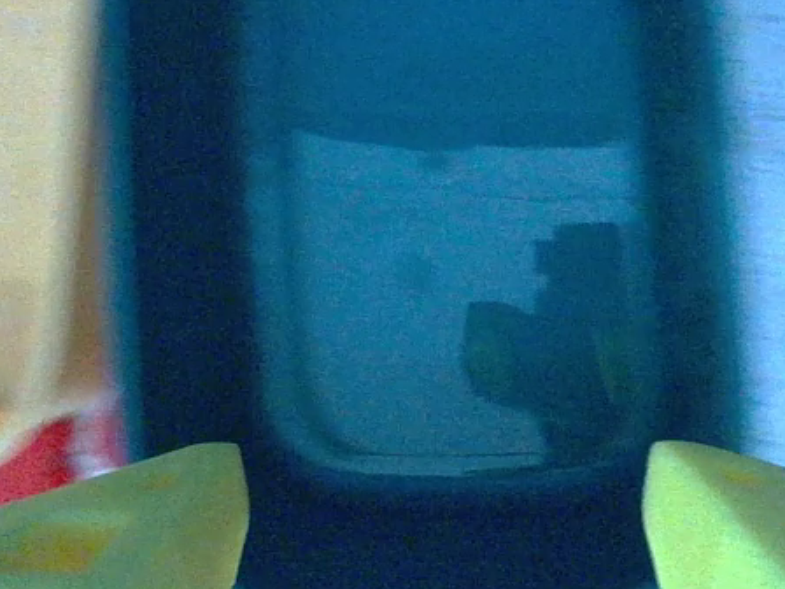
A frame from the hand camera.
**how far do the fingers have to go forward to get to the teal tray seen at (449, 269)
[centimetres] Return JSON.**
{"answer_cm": 13.3}

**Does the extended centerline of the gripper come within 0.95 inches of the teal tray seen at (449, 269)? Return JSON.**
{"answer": false}

